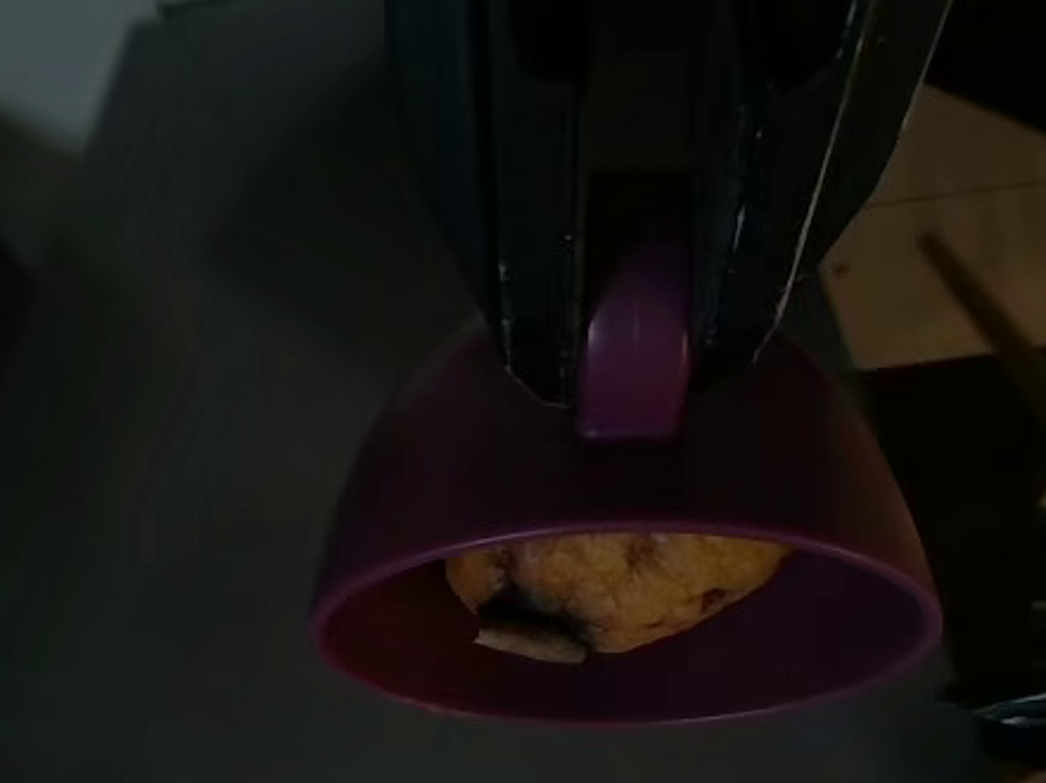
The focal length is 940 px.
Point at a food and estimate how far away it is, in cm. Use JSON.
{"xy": [553, 599], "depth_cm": 16.4}
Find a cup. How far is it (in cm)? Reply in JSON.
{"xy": [764, 456], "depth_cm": 10.4}
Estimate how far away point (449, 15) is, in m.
0.07
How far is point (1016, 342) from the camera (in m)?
1.03
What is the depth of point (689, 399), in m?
0.10
